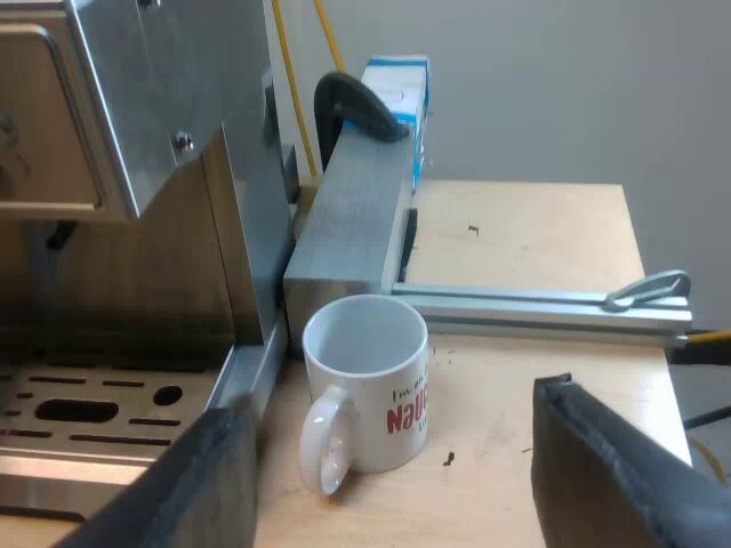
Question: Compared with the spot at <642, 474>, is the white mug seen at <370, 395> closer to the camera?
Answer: No.

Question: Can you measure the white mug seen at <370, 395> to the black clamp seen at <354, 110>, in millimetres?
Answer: 381

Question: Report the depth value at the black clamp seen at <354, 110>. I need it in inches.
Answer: 28

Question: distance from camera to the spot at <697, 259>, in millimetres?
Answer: 1444

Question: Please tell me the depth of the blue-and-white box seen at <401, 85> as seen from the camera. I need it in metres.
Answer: 0.80

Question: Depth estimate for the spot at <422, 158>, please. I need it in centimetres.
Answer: 79

